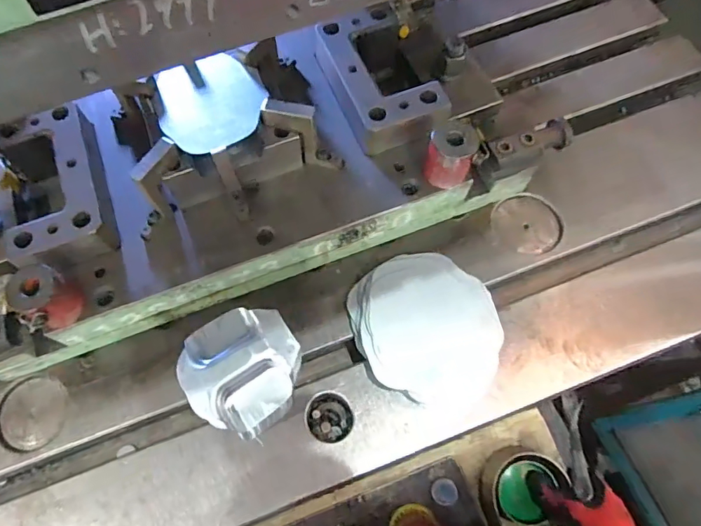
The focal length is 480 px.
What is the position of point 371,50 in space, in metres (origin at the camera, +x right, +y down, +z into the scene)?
(0.026, -0.270, 0.616)

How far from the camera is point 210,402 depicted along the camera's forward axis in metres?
0.450

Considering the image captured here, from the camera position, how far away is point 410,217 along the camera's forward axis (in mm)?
578

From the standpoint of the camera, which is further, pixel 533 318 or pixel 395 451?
pixel 533 318

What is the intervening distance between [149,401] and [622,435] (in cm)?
125.5

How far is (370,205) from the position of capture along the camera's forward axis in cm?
54.4

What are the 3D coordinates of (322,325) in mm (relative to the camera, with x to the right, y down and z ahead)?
(-35, 75, 576)

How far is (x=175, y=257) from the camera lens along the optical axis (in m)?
0.515

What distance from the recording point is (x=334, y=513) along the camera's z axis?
563 mm

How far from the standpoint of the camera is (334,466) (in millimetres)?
519

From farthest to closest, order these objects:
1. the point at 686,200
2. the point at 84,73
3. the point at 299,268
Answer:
the point at 686,200, the point at 299,268, the point at 84,73

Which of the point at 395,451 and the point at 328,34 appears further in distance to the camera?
the point at 328,34

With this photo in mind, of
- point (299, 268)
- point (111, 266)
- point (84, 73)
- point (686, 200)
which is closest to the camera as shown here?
point (84, 73)

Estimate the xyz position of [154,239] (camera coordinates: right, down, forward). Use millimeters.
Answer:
(-220, -26, 520)

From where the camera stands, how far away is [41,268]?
17.25 inches

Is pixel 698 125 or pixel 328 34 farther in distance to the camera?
pixel 698 125

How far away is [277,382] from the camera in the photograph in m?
0.463

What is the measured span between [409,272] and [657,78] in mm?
529

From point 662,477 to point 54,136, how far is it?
149.0 cm

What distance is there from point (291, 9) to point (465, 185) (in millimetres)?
326

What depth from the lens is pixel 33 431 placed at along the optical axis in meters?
0.526

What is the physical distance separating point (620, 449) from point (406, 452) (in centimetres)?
107.0

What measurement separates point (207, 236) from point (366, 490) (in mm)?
354
